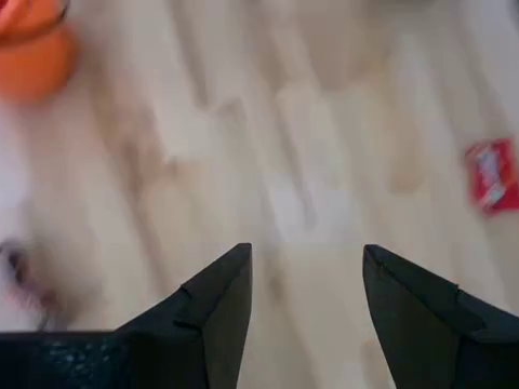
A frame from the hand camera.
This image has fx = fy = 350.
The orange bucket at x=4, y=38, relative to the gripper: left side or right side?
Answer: Left.
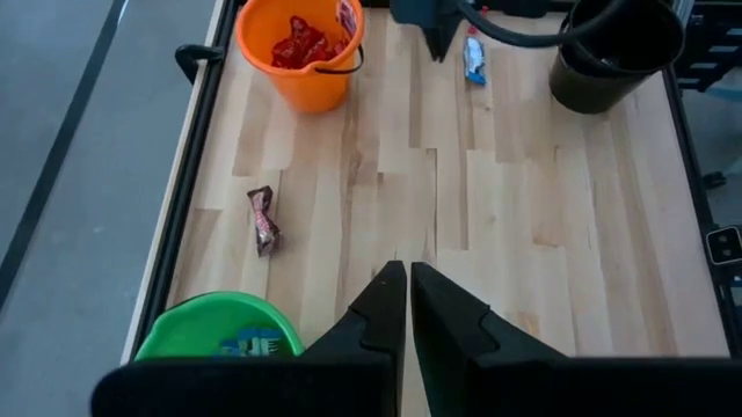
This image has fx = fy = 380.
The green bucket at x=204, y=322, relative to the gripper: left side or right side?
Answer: Left.
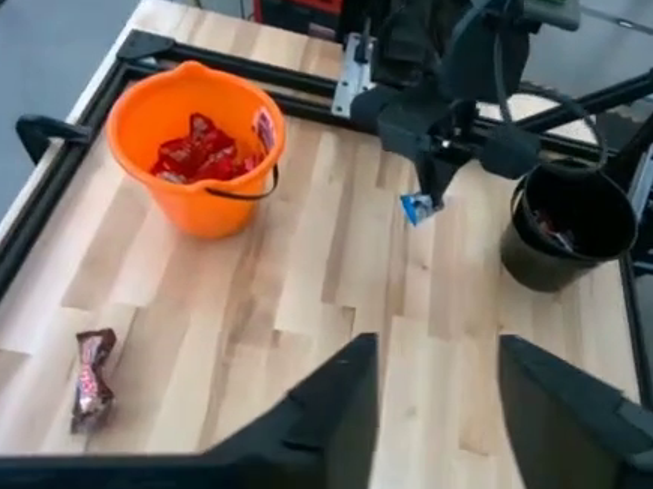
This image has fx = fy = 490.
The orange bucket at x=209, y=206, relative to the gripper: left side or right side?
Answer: Left.
